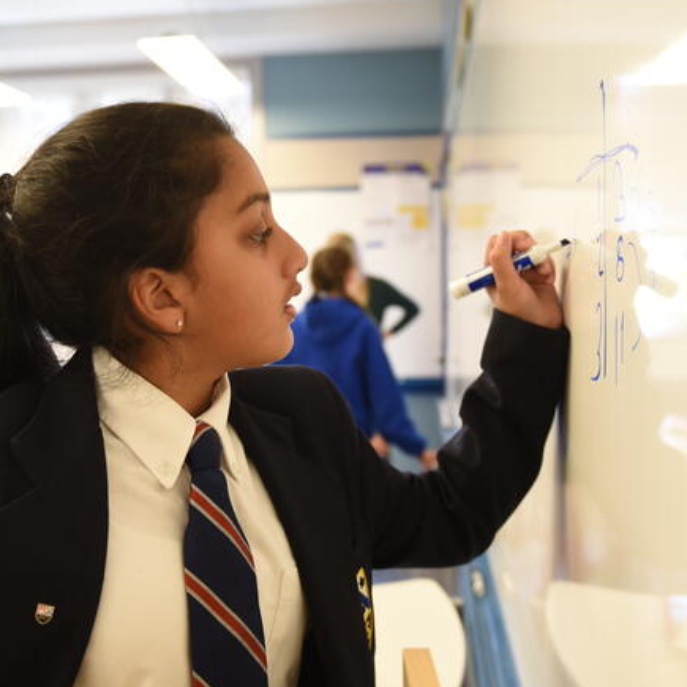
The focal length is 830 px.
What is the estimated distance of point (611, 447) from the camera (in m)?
0.67

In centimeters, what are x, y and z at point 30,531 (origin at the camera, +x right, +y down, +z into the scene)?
(-29, 17, 75)

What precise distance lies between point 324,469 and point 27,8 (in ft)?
14.6

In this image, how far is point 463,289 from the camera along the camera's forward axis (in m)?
0.98

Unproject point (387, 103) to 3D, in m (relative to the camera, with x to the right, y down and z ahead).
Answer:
(0.27, -1.47, 5.14)

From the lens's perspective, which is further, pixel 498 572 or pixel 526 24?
pixel 498 572

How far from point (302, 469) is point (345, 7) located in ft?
13.9

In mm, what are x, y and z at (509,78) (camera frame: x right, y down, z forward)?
(240, -384, 1221)

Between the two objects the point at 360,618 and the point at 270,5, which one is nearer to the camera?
the point at 360,618

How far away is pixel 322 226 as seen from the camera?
17.1ft

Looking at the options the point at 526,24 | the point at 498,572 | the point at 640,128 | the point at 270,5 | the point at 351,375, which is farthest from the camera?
the point at 270,5

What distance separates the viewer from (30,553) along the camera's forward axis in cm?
75

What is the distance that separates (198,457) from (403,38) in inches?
178

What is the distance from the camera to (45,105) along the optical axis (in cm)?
572

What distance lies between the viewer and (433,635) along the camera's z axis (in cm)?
160

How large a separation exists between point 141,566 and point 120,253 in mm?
313

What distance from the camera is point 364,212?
5.19 metres

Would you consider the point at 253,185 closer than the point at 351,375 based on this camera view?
Yes

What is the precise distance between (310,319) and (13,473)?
2.47 metres

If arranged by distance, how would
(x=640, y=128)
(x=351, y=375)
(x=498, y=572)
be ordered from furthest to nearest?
(x=351, y=375) → (x=498, y=572) → (x=640, y=128)

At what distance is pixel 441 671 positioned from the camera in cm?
143

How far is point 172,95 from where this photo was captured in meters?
5.61

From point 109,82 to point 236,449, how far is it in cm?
511
